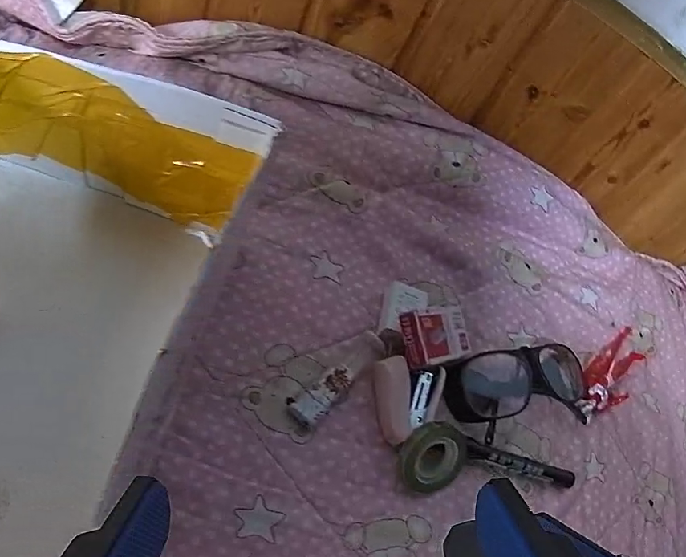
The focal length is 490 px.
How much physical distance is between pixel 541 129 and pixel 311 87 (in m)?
0.227

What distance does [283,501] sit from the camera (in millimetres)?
271

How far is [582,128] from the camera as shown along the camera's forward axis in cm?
43.6

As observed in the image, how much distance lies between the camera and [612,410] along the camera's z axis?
0.399m

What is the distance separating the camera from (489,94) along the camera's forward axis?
43.6 centimetres

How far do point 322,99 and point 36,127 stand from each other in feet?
0.819

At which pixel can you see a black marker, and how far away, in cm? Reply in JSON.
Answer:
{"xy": [523, 465], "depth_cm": 32.6}

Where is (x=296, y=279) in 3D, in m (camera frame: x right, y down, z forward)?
(-0.034, 0.001, 0.357)

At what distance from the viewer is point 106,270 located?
1.005 feet

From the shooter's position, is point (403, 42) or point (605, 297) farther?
point (605, 297)

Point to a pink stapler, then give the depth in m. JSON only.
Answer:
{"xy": [395, 399], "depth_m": 0.310}

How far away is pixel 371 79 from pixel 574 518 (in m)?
0.414

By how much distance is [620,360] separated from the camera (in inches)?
16.86

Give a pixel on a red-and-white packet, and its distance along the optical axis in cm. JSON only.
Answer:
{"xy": [431, 331], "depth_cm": 32.3}

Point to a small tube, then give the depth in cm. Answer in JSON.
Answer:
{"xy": [326, 391], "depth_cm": 31.0}

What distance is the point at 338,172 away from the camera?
420 millimetres

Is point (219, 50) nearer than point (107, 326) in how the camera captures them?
No

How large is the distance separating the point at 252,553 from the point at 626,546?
32.1cm

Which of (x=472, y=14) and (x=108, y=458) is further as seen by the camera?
(x=472, y=14)

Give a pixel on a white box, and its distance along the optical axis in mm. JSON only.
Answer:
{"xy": [234, 126], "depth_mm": 261}

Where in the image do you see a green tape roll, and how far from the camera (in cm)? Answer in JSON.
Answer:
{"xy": [432, 457], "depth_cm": 30.5}

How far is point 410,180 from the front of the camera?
0.436 metres

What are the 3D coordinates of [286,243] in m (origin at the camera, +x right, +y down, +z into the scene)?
(-0.042, -0.027, 0.369)
